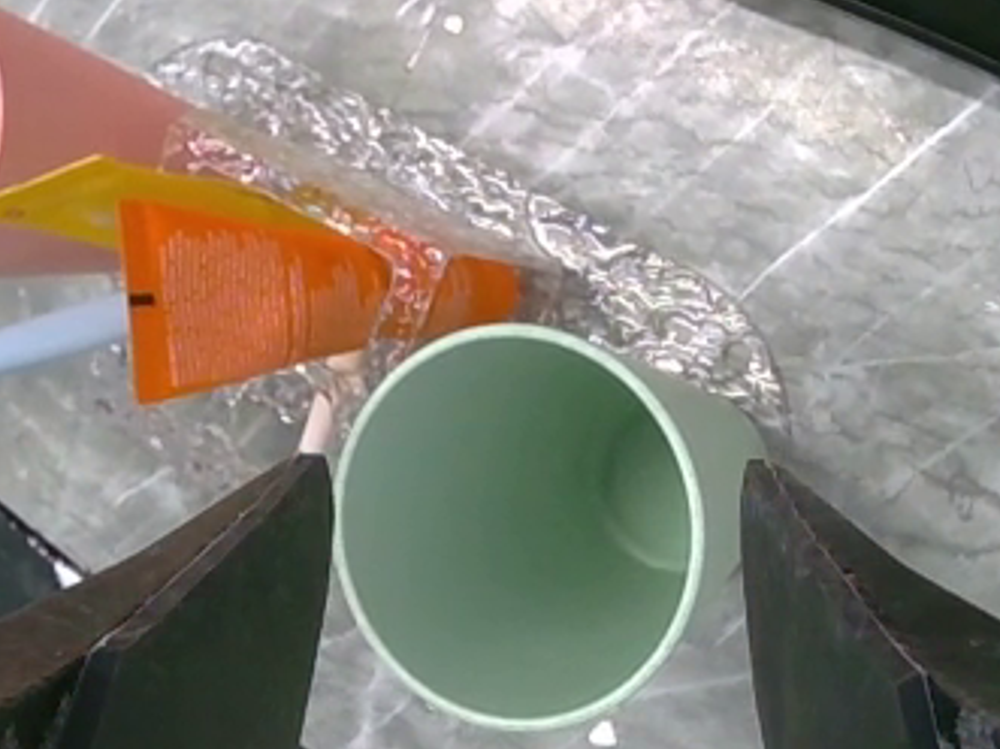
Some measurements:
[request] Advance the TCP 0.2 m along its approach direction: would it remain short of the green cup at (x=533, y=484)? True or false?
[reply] False
